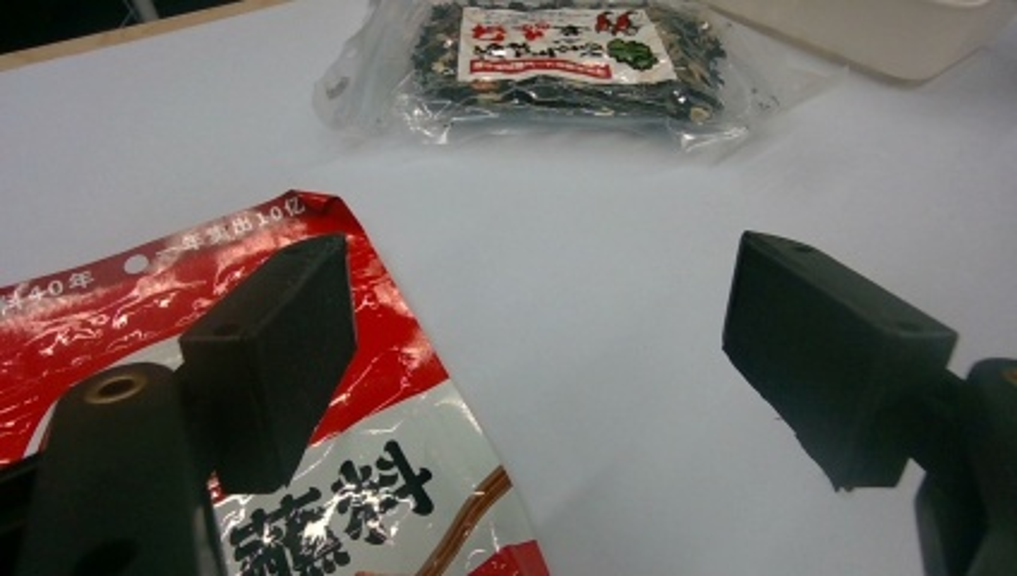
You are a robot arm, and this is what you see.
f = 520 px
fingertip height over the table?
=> 8.2 cm.
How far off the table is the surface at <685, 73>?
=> 2.4 cm.
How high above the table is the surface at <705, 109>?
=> 1.8 cm.
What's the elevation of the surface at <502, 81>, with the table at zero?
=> 2.2 cm.
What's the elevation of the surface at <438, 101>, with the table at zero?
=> 1.7 cm.
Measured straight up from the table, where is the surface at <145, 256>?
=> 1.9 cm.
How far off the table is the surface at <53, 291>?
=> 1.9 cm.
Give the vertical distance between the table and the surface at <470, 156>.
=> 0.0 cm.
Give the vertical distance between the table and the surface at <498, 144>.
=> 0.0 cm.
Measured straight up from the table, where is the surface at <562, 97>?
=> 2.0 cm.
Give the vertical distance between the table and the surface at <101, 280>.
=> 1.8 cm.
